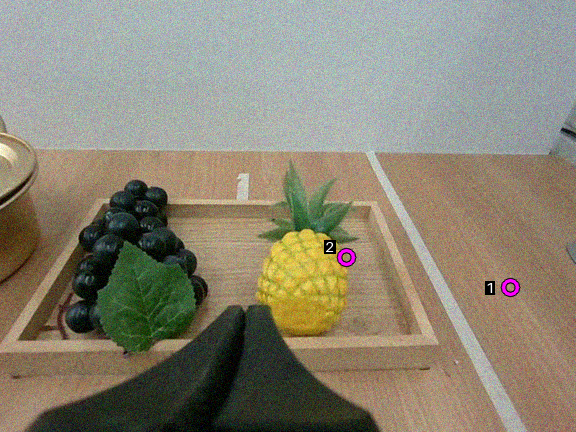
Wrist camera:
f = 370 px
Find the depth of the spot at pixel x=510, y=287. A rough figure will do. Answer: Close to 30 cm.
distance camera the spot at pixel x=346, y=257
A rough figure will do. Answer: Depth: 31 cm.
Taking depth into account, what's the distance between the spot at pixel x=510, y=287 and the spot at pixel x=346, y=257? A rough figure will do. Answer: ~14 cm
